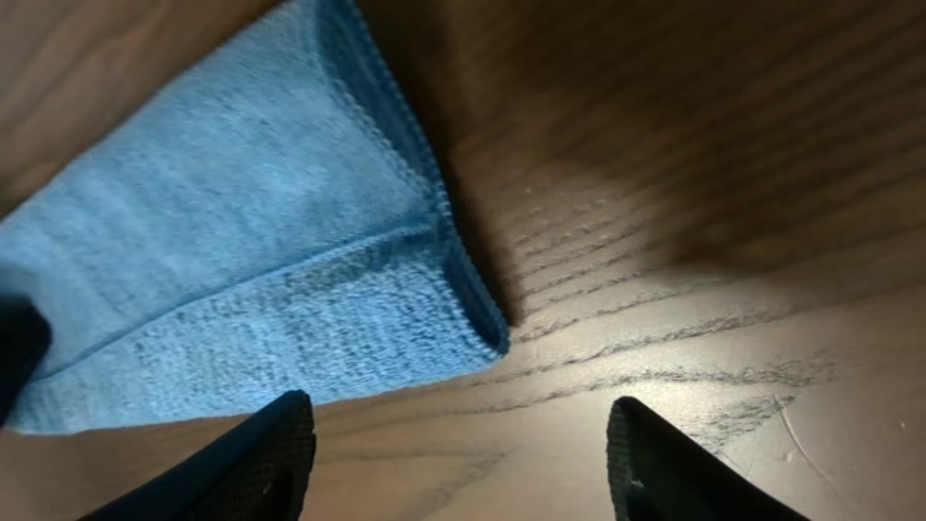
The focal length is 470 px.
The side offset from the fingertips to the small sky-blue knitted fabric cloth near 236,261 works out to 74 mm left.
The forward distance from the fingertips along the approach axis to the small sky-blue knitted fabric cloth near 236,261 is 69 mm.
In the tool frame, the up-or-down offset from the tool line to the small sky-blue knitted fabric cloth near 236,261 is 6 mm up.
